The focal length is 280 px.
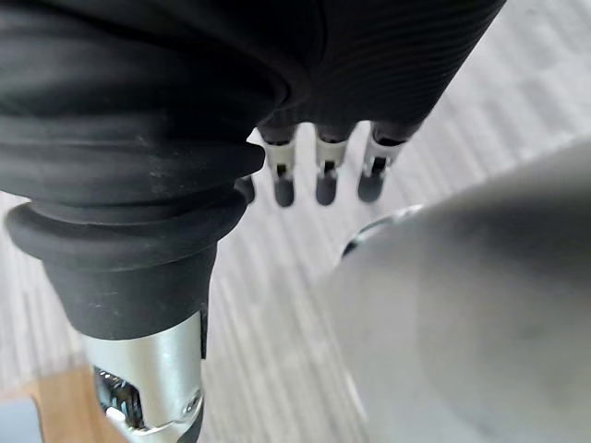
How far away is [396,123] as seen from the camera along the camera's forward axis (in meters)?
0.093

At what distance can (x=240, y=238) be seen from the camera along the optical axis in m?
0.742

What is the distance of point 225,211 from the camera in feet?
0.231

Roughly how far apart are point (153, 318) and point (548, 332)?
17.2 centimetres

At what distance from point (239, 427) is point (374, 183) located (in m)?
0.792

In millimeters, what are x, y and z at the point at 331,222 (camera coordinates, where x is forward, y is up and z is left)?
(670, 25, -101)

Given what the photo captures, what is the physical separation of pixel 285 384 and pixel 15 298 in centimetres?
98.8

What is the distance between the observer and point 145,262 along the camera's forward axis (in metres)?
0.061

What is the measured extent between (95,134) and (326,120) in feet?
0.221

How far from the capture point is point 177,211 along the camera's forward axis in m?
0.062

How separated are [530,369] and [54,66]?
0.203m

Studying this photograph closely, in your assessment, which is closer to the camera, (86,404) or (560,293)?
(560,293)

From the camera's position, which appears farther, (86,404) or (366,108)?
(86,404)

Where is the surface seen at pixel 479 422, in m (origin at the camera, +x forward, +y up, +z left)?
(0.157, -0.107, -0.108)

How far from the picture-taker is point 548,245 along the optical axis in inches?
5.54

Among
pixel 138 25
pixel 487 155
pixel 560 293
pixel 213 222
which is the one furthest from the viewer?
pixel 487 155

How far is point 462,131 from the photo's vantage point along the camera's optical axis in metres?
0.603

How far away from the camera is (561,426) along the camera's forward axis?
0.406 feet

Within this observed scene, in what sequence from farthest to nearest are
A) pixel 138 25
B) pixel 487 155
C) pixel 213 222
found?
pixel 487 155, pixel 213 222, pixel 138 25

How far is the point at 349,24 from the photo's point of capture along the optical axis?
0.057m

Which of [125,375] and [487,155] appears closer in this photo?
[125,375]

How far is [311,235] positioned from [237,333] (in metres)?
0.323

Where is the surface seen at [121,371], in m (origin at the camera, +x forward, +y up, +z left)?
(0.073, -0.036, 0.044)
